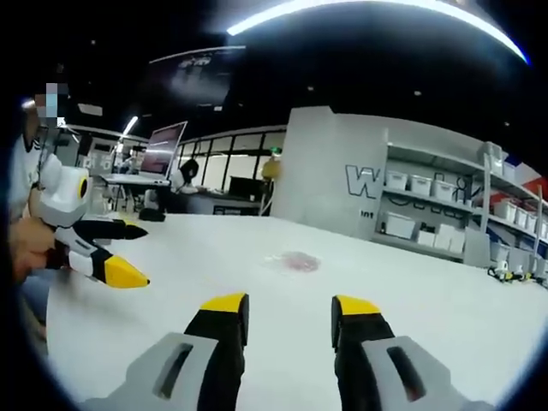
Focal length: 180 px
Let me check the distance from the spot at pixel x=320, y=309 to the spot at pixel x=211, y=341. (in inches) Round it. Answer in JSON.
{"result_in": 9}

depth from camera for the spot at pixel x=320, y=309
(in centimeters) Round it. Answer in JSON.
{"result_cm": 24}

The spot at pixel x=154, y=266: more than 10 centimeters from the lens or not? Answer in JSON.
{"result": true}

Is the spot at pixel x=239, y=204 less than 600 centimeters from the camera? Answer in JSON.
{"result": true}

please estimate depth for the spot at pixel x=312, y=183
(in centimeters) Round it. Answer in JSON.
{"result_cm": 287}

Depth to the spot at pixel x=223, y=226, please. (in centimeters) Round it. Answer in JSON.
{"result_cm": 67}

